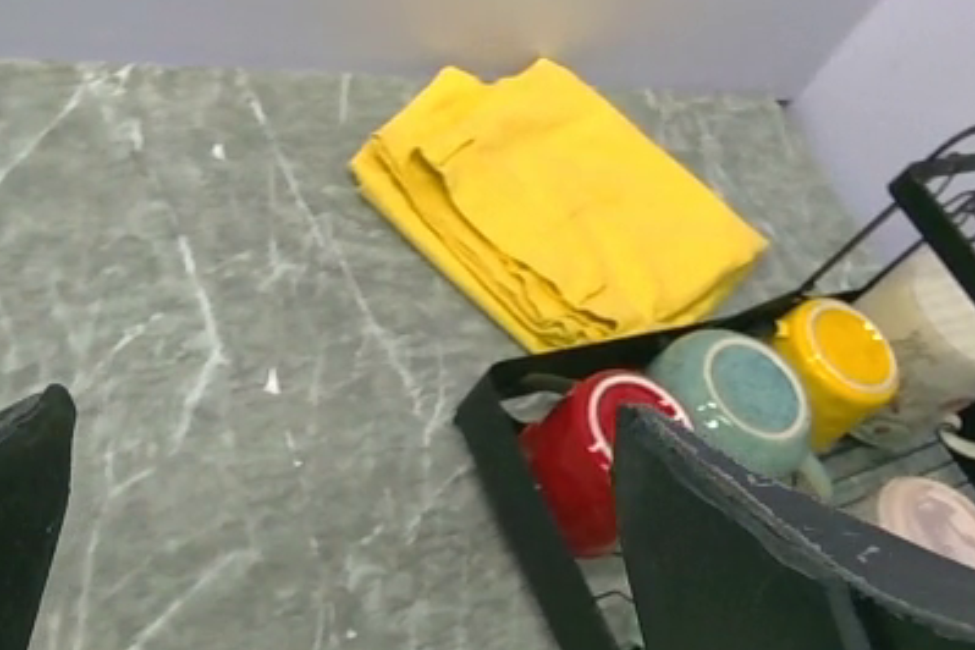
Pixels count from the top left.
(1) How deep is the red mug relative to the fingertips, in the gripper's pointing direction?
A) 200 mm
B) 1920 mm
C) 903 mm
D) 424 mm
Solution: A)
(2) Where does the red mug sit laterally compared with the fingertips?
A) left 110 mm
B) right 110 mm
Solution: B)
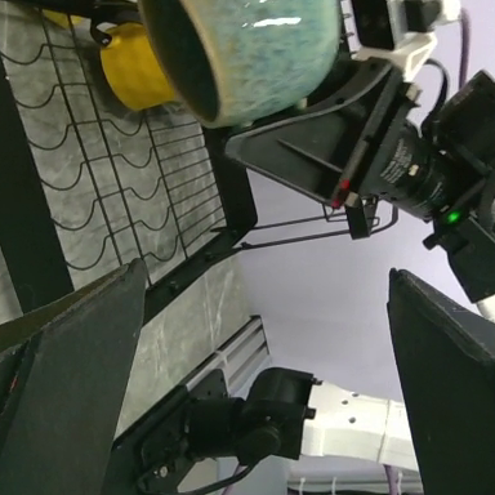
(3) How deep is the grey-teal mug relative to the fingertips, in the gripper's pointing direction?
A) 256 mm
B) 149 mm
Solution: B)
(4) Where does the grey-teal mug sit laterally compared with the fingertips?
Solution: left 18 mm
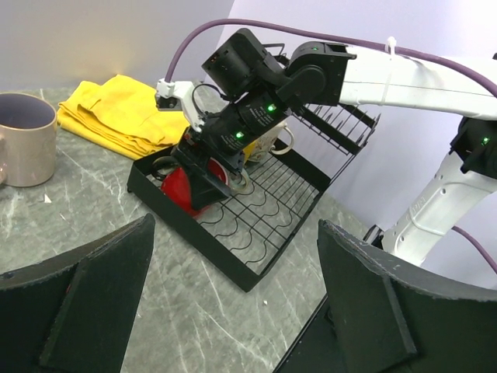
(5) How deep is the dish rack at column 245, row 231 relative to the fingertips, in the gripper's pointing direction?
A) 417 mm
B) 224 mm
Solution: B)
